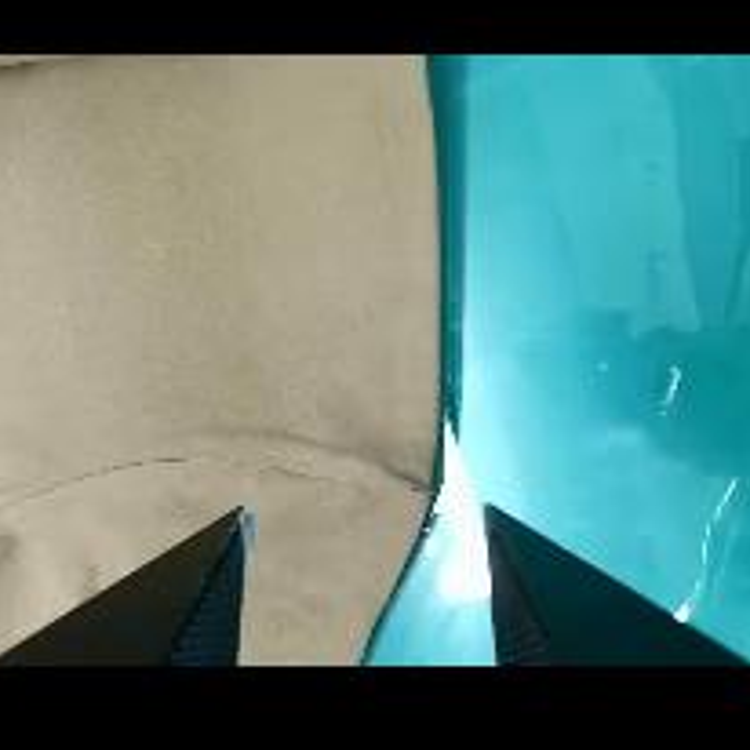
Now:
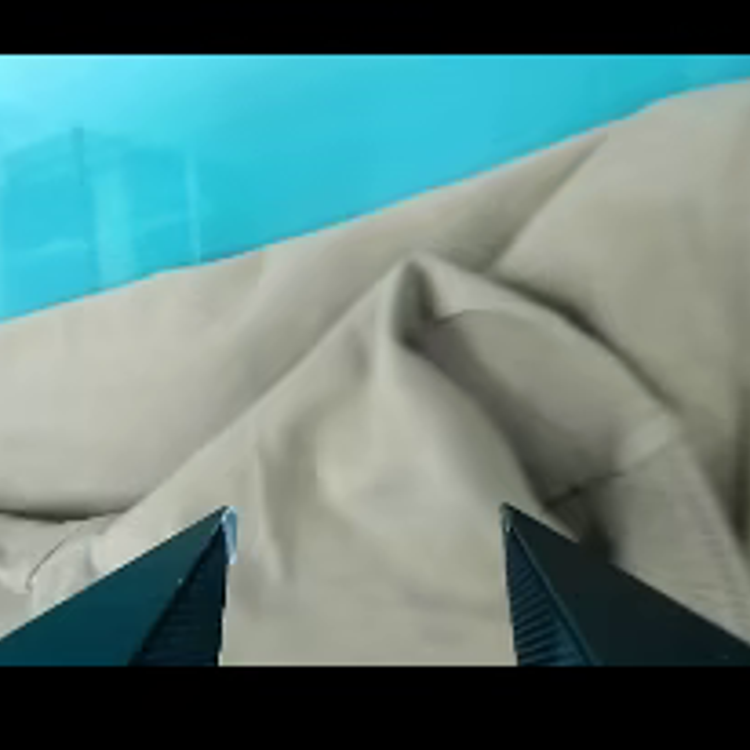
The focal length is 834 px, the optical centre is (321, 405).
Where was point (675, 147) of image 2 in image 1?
out of view
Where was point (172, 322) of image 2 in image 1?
out of view
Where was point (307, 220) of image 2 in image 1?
out of view
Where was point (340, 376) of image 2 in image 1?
out of view
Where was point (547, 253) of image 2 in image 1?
out of view
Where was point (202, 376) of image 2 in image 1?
out of view
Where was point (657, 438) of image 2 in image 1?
out of view
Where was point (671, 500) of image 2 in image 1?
out of view
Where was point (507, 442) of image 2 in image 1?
out of view
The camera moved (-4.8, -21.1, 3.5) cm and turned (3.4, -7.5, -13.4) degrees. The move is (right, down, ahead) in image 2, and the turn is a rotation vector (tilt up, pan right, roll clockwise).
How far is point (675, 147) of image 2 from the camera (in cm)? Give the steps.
Match in image 1: out of view, so can't triangulate
Depth: about 18.4 cm
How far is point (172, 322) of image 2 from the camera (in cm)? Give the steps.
Match in image 1: out of view, so can't triangulate
Depth: about 27.9 cm
